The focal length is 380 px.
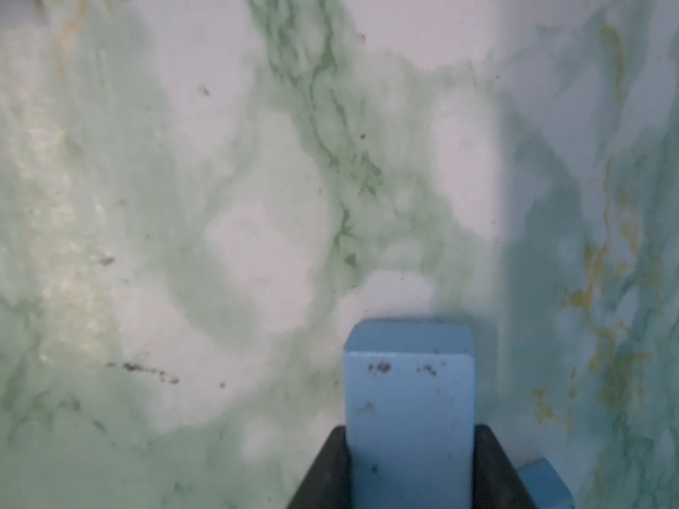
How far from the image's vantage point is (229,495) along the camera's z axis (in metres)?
0.11

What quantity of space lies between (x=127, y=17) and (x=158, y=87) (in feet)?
0.04

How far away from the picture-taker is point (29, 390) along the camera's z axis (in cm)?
9.9

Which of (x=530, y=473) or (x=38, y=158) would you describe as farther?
(x=530, y=473)

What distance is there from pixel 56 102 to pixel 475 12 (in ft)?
0.30

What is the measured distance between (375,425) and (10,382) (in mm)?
81

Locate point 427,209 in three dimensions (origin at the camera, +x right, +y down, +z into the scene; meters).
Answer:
(0.023, -0.011, 0.094)

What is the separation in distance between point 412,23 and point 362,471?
94 millimetres

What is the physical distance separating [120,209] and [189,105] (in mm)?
26

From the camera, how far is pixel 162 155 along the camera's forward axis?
87 millimetres

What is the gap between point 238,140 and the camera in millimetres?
87

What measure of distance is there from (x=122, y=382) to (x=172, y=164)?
1.98 inches

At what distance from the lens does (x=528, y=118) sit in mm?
90

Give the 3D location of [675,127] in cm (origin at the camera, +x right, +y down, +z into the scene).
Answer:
(9.8, -3.5, 9.4)

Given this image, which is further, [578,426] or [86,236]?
[578,426]

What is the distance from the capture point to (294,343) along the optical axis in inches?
3.98

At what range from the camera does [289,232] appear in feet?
0.31

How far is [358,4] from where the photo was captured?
0.08 meters

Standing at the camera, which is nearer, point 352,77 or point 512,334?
point 352,77

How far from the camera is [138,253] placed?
0.302ft

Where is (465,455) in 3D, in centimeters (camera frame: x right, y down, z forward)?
(2.8, 4.0, 7.9)
